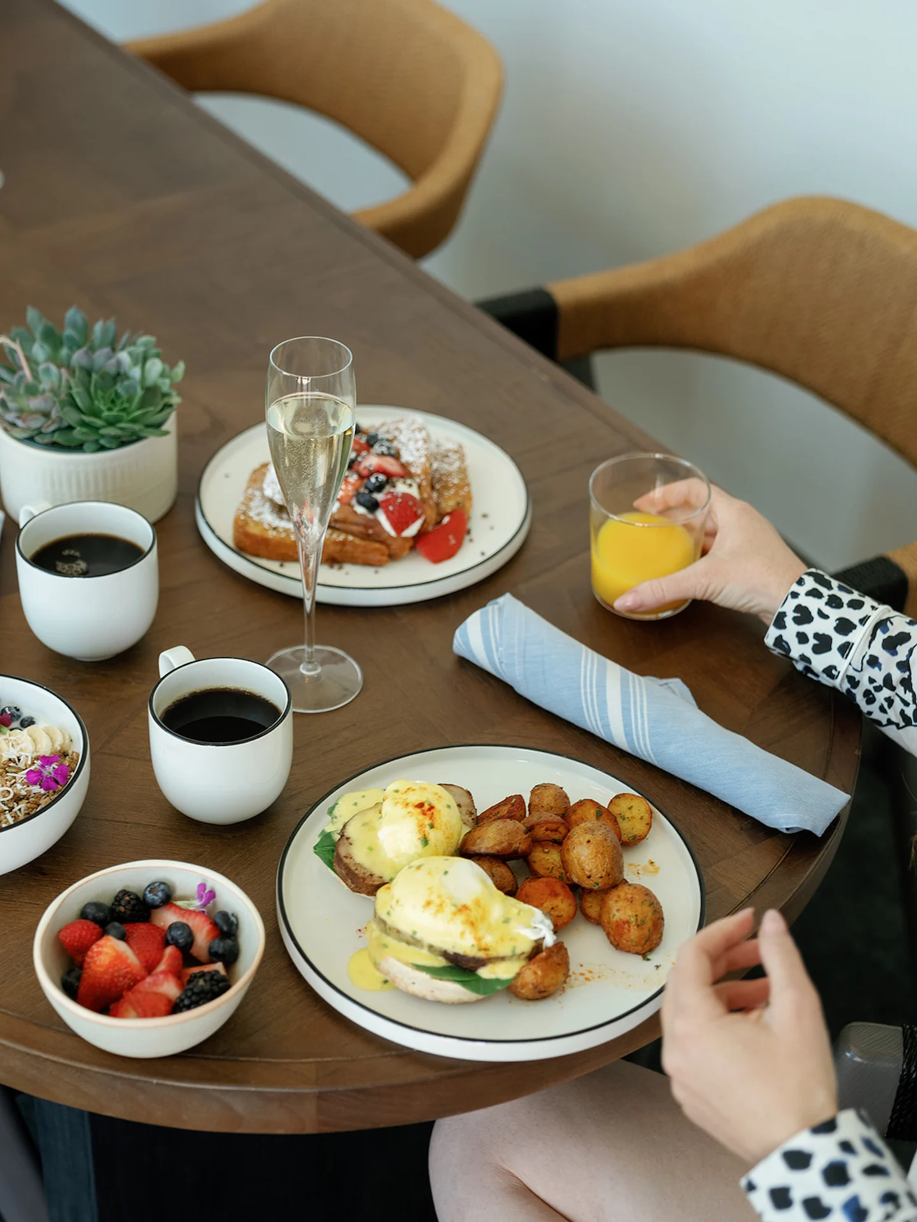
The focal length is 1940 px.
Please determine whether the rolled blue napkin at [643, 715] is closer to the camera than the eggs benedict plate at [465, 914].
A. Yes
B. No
B
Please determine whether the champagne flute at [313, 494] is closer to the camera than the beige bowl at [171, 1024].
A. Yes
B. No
B
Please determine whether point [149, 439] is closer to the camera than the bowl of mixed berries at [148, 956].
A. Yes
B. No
B
